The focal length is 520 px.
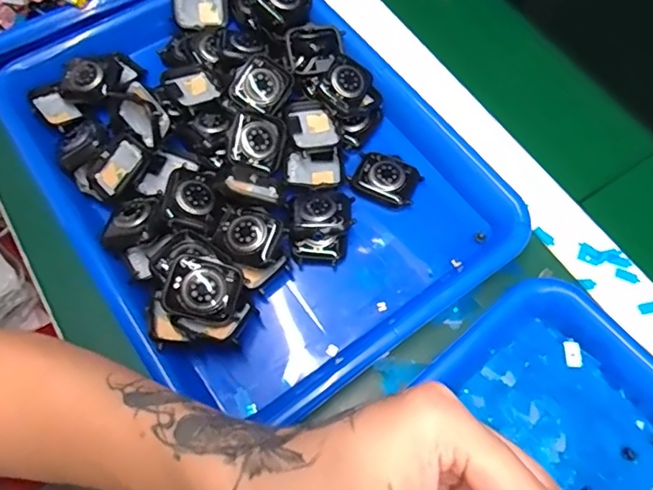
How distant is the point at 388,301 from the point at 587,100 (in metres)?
1.49

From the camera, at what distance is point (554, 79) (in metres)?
1.53

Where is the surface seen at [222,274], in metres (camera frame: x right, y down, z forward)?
(-0.061, 0.018, 0.314)

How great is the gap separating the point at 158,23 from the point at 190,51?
0.141 feet

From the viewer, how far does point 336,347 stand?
0.33 meters

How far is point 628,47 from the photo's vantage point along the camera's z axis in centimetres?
195.0

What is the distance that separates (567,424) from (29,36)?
1.520ft

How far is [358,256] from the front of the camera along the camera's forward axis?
35.3 cm

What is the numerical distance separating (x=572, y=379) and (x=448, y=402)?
0.16 meters

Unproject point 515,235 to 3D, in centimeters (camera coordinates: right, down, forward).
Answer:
(12.1, -0.6, 33.1)

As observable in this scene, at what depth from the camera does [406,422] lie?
0.619 ft

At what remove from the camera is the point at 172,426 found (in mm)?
227

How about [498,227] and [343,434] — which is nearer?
[343,434]

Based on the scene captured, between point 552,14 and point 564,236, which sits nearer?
point 564,236

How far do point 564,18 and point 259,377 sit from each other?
209.6 cm

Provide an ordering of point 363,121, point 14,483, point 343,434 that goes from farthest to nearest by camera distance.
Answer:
point 14,483
point 363,121
point 343,434

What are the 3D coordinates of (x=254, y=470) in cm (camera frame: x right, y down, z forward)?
(-2.7, 8.6, 20.2)

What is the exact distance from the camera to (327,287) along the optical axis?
34.5 centimetres

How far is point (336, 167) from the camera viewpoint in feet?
1.25

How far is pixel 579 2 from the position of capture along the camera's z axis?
188.4 centimetres

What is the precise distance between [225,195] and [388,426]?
0.20m

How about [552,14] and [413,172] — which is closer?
[413,172]

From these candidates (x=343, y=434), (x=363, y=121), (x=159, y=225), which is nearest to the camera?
(x=343, y=434)
